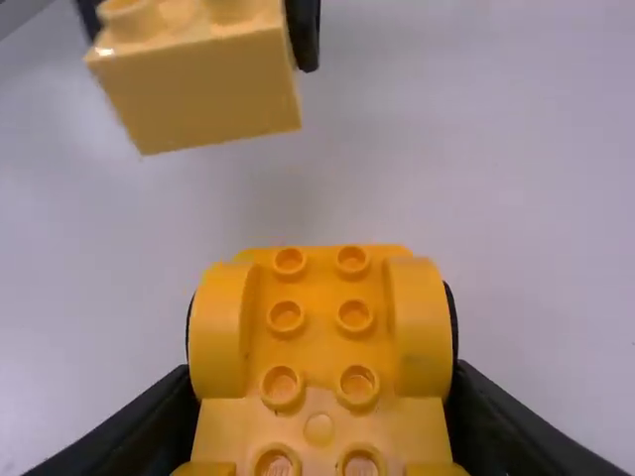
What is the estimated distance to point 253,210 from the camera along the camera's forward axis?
0.147m

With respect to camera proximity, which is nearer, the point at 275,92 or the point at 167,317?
the point at 275,92

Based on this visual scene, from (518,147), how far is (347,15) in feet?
0.515

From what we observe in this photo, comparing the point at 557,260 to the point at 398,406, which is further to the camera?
the point at 557,260

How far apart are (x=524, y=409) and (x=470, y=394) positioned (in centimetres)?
1.1

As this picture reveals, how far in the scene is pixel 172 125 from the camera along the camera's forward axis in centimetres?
6.7

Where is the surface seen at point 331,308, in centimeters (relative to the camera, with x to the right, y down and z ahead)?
(0.3, 1.5, 8.9)

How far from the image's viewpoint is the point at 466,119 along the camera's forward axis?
17.2 cm

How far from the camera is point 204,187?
15.7cm

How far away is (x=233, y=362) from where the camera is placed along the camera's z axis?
7.9 centimetres

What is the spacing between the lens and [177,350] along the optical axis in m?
0.113

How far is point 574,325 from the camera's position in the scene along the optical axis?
0.108 meters

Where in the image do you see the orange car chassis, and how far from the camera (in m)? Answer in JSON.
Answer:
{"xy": [317, 342], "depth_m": 0.085}

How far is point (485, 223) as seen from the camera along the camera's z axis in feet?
0.440

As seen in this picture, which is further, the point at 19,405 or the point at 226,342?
the point at 19,405

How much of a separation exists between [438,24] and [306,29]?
198 mm

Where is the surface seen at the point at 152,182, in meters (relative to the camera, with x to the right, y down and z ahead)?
(-0.070, -0.025, 0.162)

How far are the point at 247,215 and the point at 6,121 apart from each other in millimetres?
158
